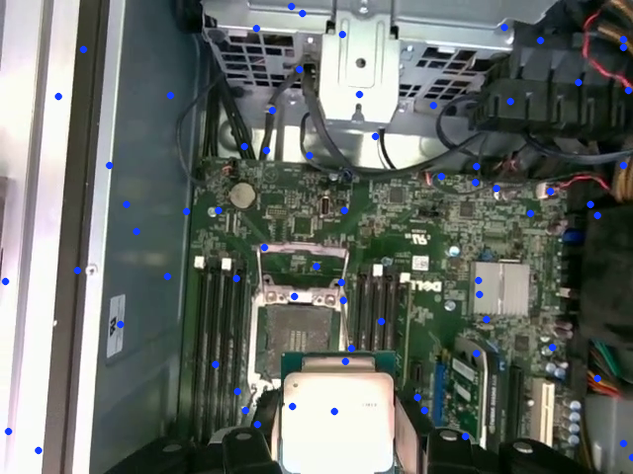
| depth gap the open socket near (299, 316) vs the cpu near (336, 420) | 16.1cm |
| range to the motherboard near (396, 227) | 31.8cm |
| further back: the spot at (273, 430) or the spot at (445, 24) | the spot at (445, 24) |
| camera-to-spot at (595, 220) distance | 28.5cm |
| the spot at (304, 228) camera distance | 31.6cm |
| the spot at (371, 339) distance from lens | 31.0cm |
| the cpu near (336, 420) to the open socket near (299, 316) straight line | 16.3cm |
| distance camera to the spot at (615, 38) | 23.8cm |
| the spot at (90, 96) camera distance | 16.3cm |
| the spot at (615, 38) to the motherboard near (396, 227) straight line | 18.3cm |
